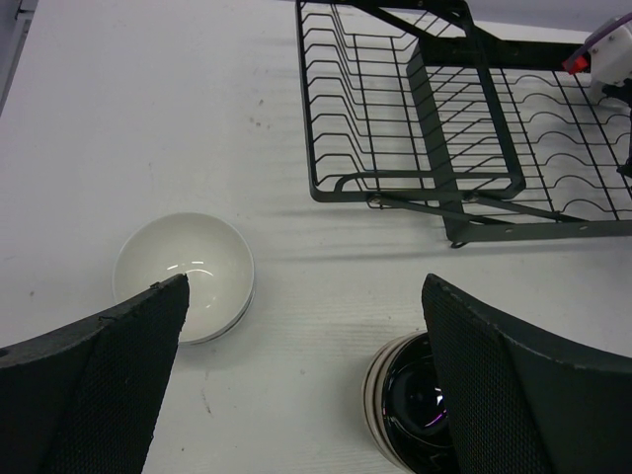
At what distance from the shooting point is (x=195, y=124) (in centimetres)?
48.6

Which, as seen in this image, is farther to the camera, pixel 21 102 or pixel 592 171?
pixel 592 171

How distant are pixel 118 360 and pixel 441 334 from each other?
9.4 cm

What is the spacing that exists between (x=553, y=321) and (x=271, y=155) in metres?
0.396

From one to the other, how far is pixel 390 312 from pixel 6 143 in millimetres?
482

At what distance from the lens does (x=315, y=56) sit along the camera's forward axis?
1.826ft

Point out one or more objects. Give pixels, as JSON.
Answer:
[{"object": "plain white bowl", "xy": [188, 267]}, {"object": "rack", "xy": [426, 183]}]

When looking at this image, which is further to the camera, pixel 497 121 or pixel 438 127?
pixel 438 127

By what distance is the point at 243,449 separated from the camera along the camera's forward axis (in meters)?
0.356

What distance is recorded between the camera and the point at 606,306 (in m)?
0.471

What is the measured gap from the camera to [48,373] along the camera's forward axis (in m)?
0.073

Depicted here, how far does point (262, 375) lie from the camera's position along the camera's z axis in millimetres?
384

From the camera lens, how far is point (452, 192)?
36.3 cm

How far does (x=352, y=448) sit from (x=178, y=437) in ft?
0.538

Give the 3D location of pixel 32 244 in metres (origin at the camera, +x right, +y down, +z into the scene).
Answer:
(-0.306, 0.004, 0.401)

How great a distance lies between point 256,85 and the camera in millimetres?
523

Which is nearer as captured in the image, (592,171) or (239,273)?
(239,273)

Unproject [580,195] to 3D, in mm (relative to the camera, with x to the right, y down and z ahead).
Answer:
(354, -62, 523)
